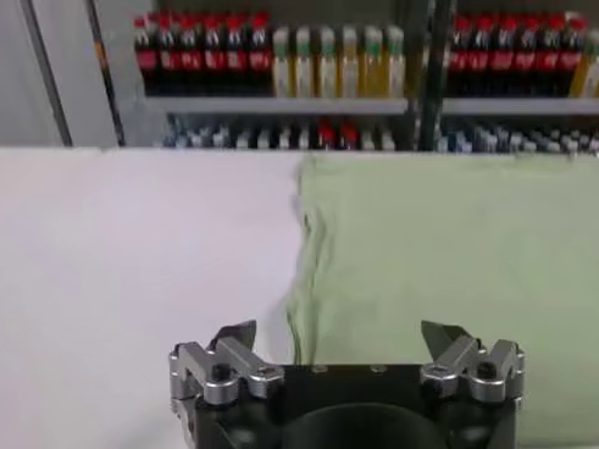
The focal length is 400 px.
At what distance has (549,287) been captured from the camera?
354mm

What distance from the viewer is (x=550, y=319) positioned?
0.320 meters

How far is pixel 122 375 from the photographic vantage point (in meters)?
0.284

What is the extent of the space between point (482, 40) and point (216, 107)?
869 mm

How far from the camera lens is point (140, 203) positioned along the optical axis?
0.510 m

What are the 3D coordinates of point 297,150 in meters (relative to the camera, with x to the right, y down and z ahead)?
(-0.007, -0.255, 1.407)

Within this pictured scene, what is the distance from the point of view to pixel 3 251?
1.377 feet

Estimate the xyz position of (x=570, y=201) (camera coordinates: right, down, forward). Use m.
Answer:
(0.347, -0.029, 0.498)

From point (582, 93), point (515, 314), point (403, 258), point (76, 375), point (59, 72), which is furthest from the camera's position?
point (59, 72)

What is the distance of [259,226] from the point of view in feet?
1.508

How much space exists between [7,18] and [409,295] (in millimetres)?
2314

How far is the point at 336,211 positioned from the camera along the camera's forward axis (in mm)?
485

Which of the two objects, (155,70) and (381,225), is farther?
(155,70)

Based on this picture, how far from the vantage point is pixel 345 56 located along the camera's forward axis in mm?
1272

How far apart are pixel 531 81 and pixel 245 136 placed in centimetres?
98.5

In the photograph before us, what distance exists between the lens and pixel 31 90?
204.1cm

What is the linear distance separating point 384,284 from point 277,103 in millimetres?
1049

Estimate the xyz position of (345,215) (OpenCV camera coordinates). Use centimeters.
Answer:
(5.6, -1.1, 47.8)

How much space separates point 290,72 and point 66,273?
107.6cm

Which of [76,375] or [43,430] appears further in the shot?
[76,375]

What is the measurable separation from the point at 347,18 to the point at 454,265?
135.5 centimetres

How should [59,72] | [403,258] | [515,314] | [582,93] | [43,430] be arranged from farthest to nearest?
1. [59,72]
2. [582,93]
3. [403,258]
4. [515,314]
5. [43,430]
